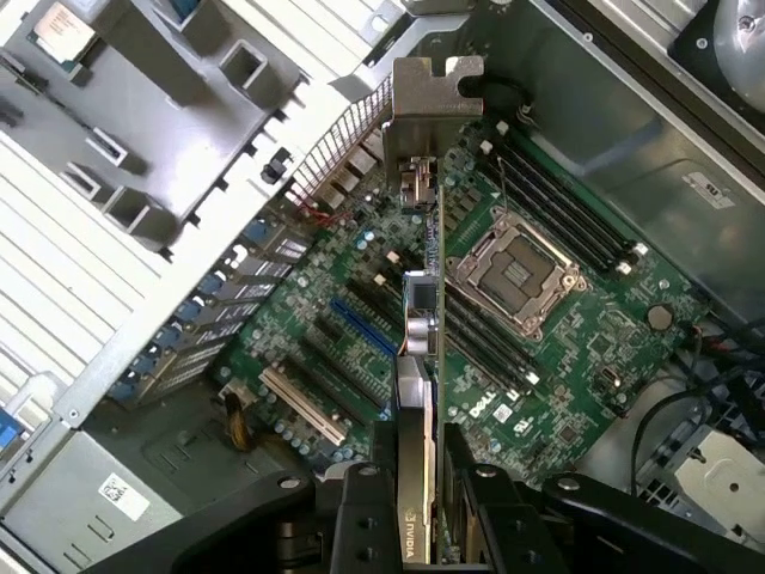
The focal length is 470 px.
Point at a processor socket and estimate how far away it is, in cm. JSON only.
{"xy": [514, 272], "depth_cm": 38.6}
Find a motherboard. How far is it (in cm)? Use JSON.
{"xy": [567, 311], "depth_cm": 38.8}
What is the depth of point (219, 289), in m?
0.278
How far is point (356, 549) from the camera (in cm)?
8.3
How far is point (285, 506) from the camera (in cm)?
10.2
